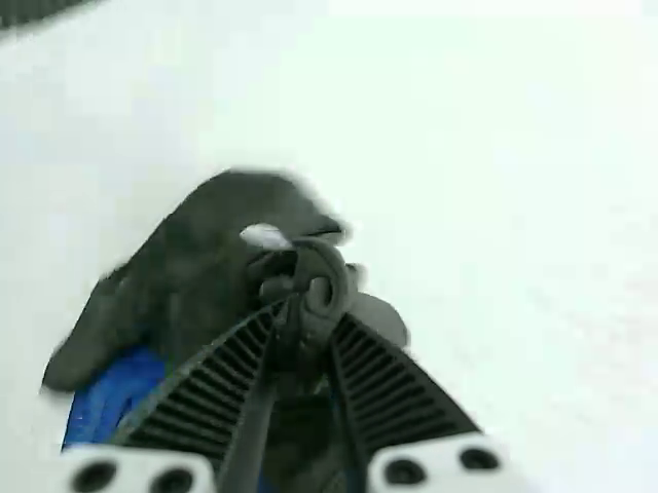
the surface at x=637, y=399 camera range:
0.266 meters.
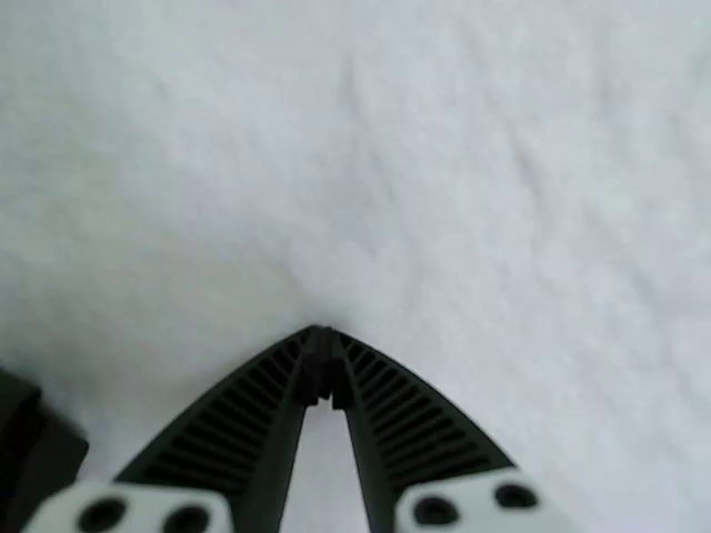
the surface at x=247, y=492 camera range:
0.079 meters.
